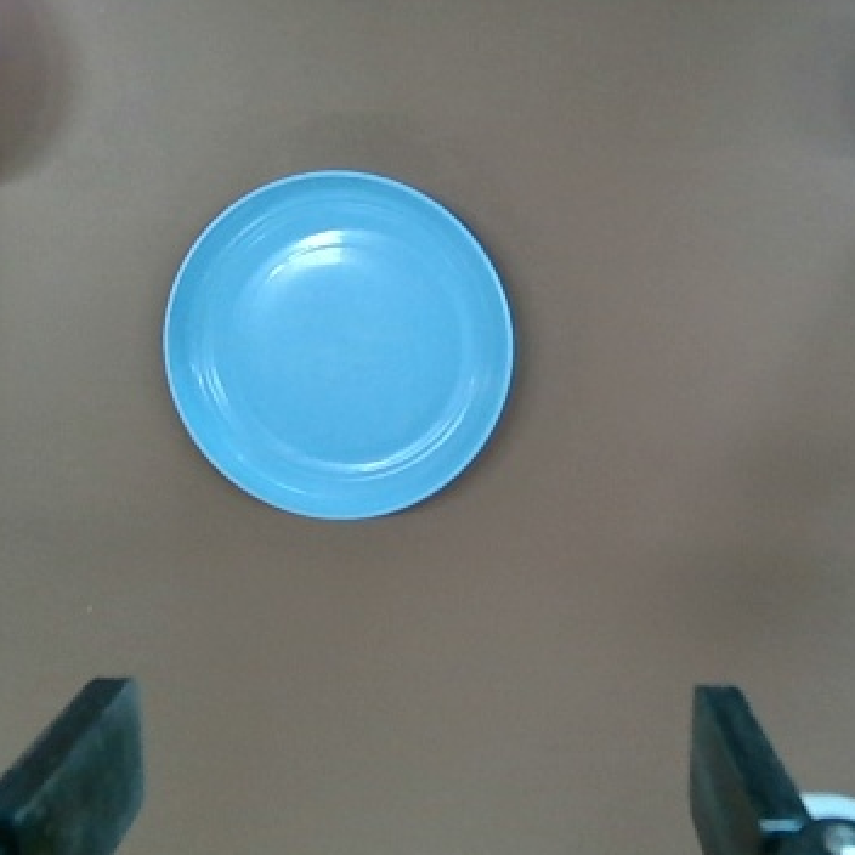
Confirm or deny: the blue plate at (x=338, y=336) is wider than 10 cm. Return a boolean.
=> true
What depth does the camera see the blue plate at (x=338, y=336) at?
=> Depth: 55.4 cm.
